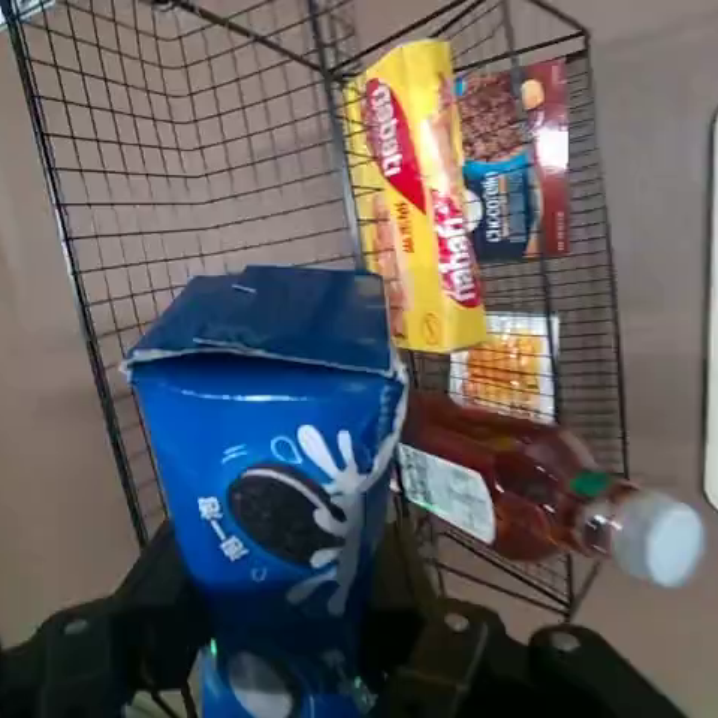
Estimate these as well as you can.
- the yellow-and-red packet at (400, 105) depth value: 0.369 metres
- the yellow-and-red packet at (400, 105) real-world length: 0.195 metres
